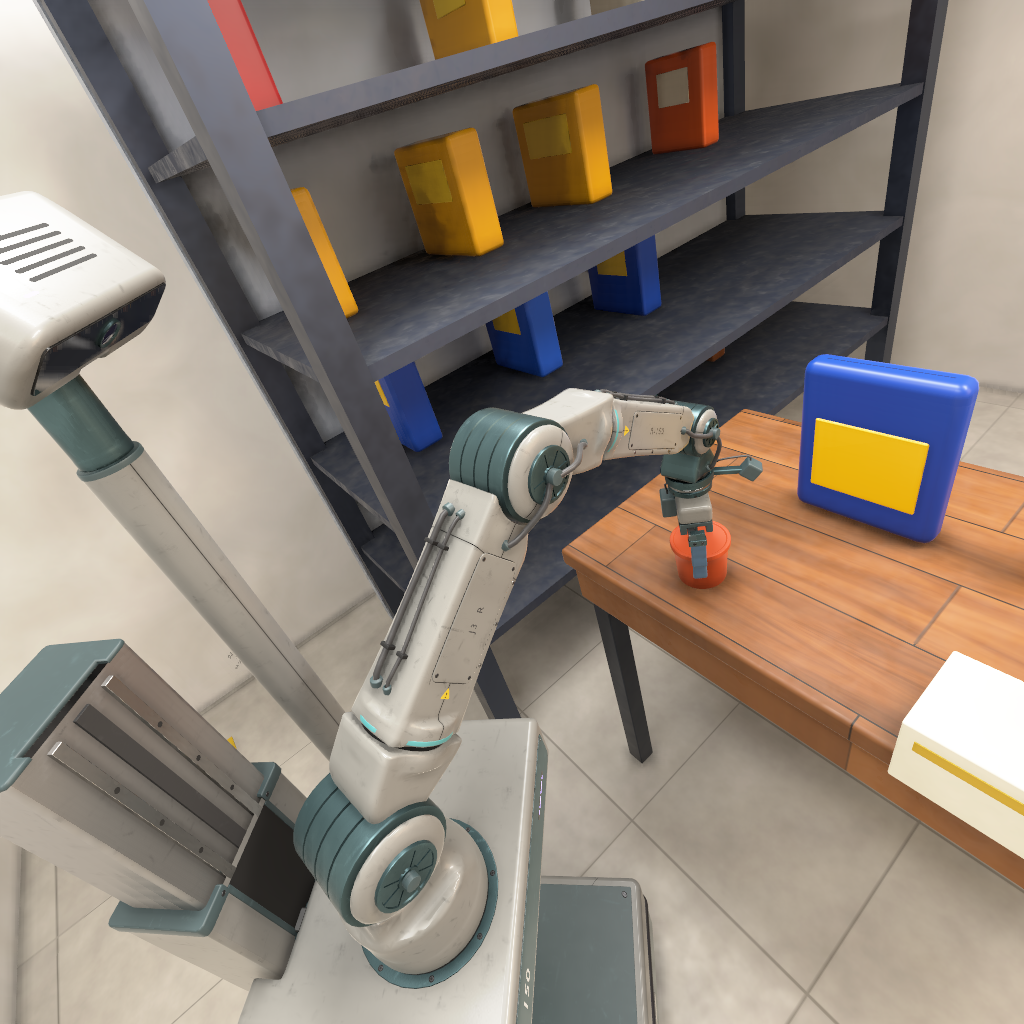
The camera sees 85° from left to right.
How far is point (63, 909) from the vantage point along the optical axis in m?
1.605

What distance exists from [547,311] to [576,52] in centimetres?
89.3

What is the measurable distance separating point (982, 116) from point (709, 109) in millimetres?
1059

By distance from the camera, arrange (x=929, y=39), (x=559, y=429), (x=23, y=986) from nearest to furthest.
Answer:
(x=559, y=429) → (x=23, y=986) → (x=929, y=39)

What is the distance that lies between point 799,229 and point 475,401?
1.473 meters

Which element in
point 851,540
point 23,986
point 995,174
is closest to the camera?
point 851,540

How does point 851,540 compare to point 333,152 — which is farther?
point 333,152

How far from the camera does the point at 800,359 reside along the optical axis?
81.31 inches

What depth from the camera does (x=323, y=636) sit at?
2220mm

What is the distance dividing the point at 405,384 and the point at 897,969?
1598mm

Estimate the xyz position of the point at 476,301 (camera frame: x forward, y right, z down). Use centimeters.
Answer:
(110.0, -7.0, -41.6)

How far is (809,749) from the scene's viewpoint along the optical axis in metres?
1.429

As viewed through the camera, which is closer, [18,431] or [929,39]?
[18,431]

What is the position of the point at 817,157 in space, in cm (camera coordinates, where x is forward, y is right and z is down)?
(239.7, 131.5, -152.6)

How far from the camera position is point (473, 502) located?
500mm

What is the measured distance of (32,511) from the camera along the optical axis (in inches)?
61.17

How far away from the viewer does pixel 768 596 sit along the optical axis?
0.879m

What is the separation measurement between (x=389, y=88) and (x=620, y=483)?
1193mm

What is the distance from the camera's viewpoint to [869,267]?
247.3 centimetres

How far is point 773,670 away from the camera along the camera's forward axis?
0.780 m

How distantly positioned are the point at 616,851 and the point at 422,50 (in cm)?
211.1

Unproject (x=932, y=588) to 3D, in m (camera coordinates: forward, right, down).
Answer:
(0.816, 0.616, 0.112)

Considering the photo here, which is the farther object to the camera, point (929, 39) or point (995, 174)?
point (995, 174)
